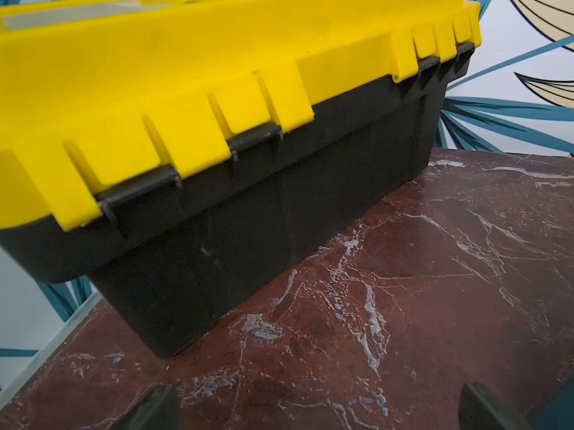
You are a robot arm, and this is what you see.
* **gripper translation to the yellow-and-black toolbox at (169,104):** Left 59 millimeters, up 76 millimeters, forward 63 millimeters.
